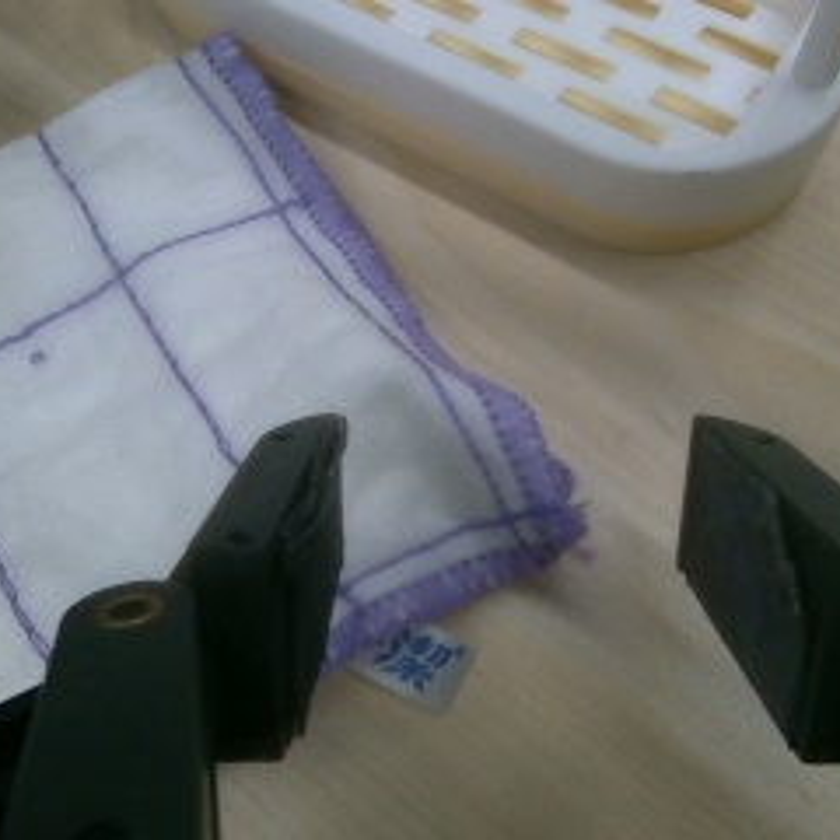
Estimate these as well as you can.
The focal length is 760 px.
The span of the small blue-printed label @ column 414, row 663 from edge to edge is 14 mm.
